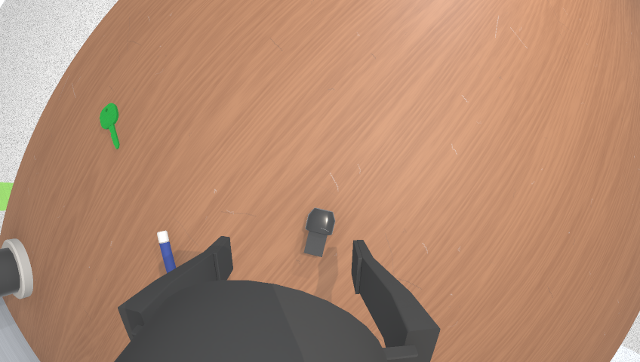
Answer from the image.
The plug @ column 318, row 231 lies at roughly 200 mm from the camera.
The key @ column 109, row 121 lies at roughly 225 mm from the camera.
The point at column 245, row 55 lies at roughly 224 mm from the camera.
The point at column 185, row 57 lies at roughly 227 mm from the camera.
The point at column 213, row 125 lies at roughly 223 mm from the camera.
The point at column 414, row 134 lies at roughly 215 mm from the camera.
